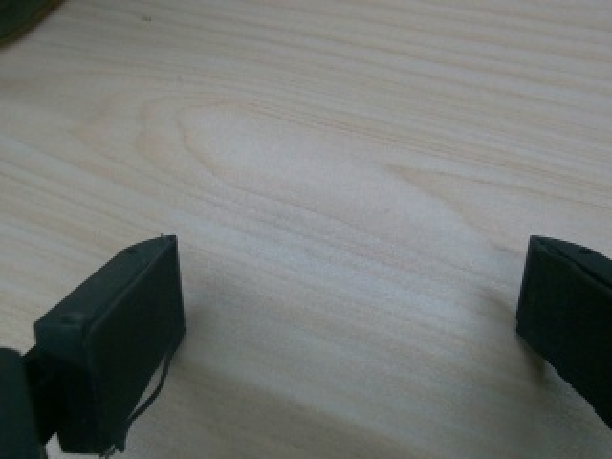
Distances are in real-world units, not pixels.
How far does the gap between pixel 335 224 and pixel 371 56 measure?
0.070 m

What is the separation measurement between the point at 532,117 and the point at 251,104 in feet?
0.299

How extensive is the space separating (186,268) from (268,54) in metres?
0.085

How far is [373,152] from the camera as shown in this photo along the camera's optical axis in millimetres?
126

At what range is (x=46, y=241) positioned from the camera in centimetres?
11.5

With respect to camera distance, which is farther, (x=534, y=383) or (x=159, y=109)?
(x=159, y=109)

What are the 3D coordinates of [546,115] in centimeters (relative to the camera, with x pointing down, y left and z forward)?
(-3.7, -7.8, 13.2)

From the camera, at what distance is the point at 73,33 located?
15.7 centimetres

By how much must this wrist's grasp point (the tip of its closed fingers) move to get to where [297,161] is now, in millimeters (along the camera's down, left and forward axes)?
(-27, 13, 13)

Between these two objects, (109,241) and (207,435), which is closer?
(207,435)

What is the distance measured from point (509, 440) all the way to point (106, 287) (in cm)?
8.7

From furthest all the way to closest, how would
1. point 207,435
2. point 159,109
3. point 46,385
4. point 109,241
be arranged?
point 159,109 → point 109,241 → point 207,435 → point 46,385

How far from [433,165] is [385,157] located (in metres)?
0.014

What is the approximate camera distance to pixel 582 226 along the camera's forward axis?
11.3cm

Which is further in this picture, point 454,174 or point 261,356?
point 454,174

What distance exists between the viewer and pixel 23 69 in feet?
0.485

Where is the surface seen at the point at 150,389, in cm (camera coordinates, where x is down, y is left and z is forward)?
(3.7, 3.6, 9.5)

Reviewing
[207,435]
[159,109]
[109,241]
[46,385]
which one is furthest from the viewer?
[159,109]

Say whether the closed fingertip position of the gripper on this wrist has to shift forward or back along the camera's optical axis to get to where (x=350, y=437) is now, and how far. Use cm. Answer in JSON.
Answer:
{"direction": "back", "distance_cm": 2.3}

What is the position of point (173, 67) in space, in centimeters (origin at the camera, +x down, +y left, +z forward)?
(-5.7, 4.7, 14.6)

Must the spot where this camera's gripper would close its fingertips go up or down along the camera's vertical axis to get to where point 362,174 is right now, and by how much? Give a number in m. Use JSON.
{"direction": "up", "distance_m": 0.023}

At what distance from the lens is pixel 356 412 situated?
0.092 meters

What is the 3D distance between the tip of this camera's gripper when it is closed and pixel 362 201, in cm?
1.6

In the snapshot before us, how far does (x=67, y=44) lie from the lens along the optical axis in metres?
0.154

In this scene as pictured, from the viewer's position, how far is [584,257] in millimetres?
74

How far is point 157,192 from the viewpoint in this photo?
12.1 centimetres

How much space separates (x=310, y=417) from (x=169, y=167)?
8.1cm
